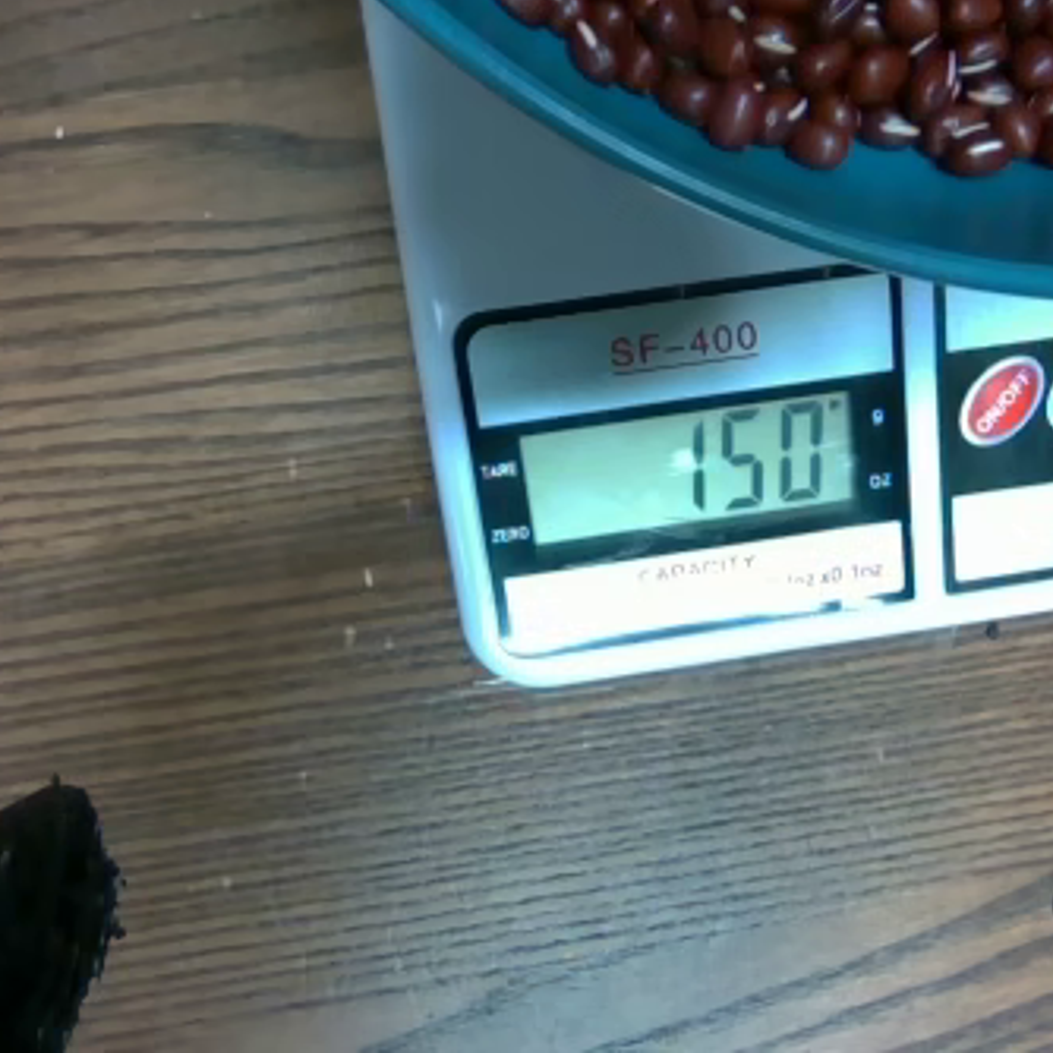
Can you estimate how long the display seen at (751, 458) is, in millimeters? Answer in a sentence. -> The maximum extent of the display seen at (751, 458) is roughly 51 mm.
